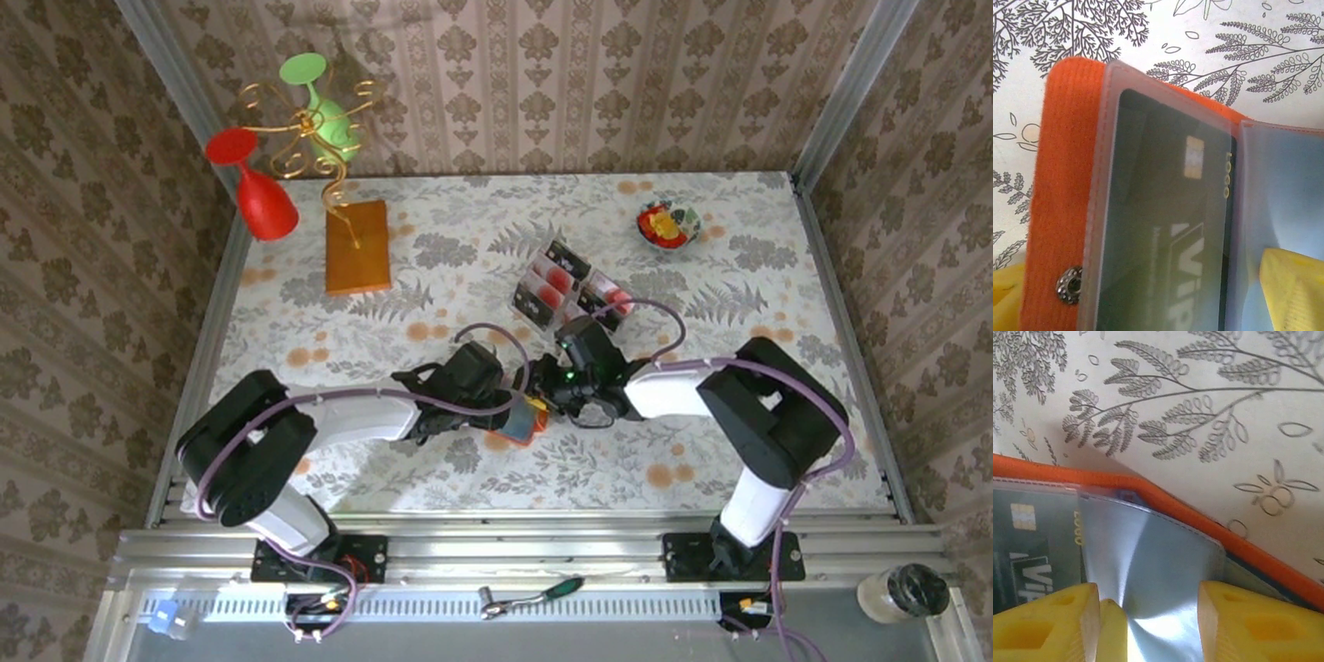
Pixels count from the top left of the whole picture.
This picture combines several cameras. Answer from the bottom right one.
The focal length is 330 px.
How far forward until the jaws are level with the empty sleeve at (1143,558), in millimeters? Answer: 16
